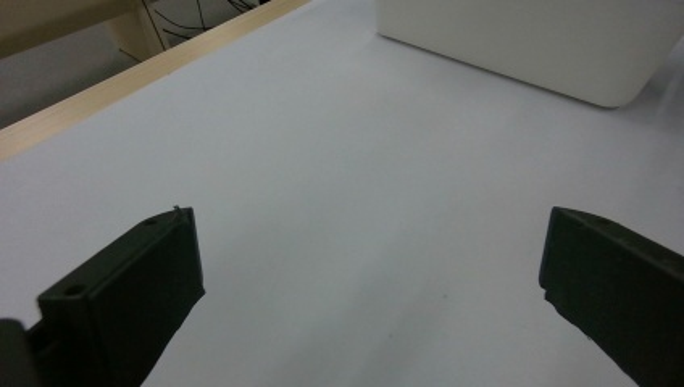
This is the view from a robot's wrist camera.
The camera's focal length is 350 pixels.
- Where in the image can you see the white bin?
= (523, 49)
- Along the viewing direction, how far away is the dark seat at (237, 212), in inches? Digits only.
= Not found
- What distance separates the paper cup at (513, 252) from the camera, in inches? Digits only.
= Paper cup not visible
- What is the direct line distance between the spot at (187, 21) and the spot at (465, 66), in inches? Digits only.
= 71.1
